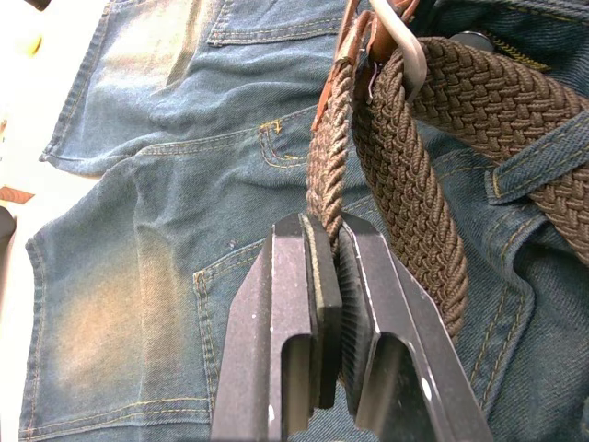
For the spot at (408,86) versus the spot at (332,249), closer to the camera is the spot at (332,249).
The estimated distance from the spot at (502,201) to the silver buckle at (406,46) is 0.077 m.
Comparing the spot at (570,364) with the silver buckle at (406,46), the nearer to the camera is the silver buckle at (406,46).
